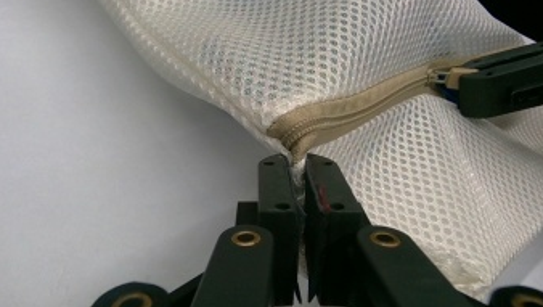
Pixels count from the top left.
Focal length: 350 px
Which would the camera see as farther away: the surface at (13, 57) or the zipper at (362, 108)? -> the surface at (13, 57)
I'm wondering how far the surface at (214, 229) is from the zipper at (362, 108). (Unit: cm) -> approx. 8 centimeters
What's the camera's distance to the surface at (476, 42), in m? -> approx. 0.19 meters
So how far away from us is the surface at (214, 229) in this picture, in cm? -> approx. 15 centimeters
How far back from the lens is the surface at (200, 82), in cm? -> approx. 13 centimeters
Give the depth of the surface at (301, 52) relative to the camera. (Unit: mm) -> approx. 133 millimeters
